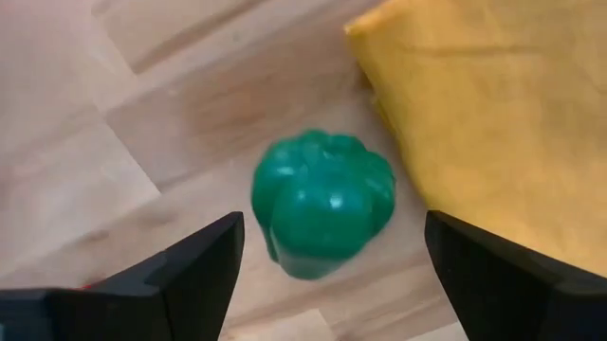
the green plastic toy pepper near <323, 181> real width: 1.8 inches
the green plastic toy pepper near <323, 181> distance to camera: 3.5 inches
